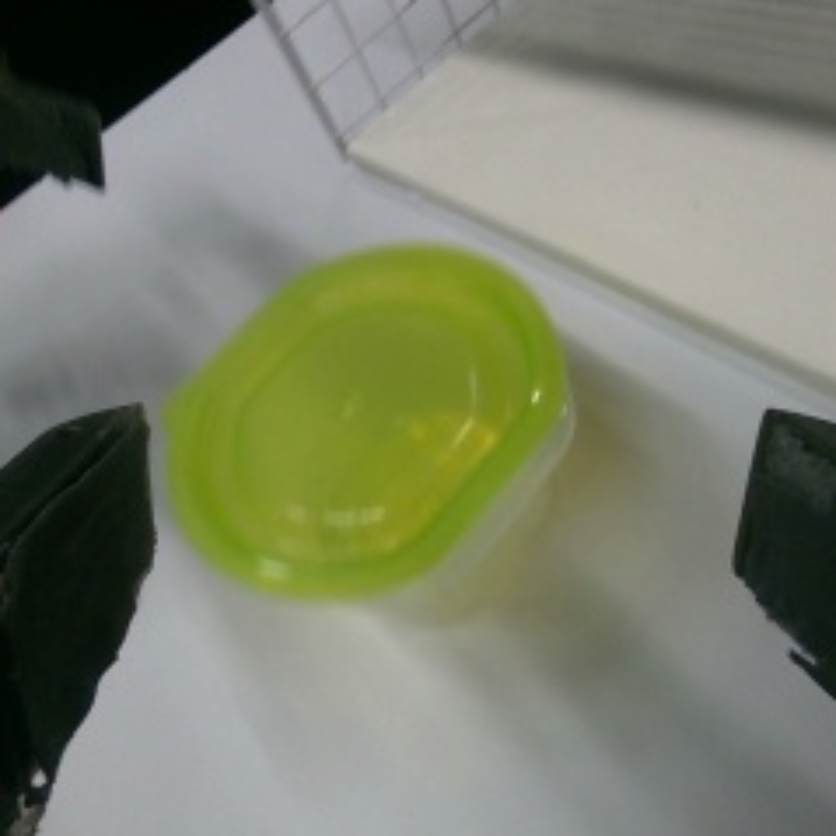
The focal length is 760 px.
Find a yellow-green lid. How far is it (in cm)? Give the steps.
Position in the image: (376, 418)
Opposite edges: (213, 564), (516, 279)
Size in the image = √((516 - 213)² + (564 - 279)²) = 416 px
Actual size ≈ 10.0 cm
Depth = focal length × actual size / size in the image = 760 × 10.0 / 416 = 18.3 cm
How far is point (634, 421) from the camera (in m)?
0.224
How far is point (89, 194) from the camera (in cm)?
46.6
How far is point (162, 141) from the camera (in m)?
0.466
